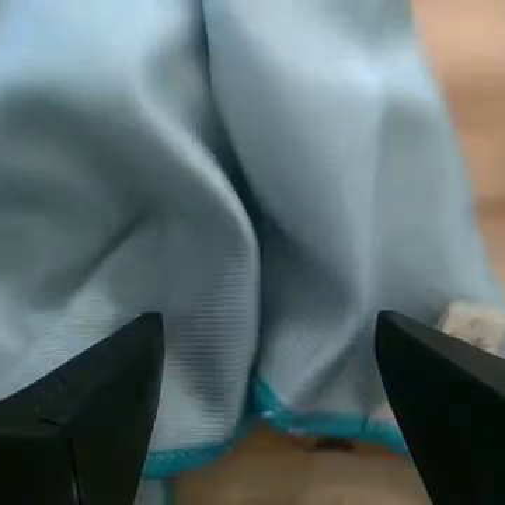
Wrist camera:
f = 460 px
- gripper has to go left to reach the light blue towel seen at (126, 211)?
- Yes.
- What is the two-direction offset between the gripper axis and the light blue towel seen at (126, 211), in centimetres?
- Left by 3.6 cm, up by 2.7 cm.
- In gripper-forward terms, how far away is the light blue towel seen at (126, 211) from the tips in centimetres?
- 0.9 cm.
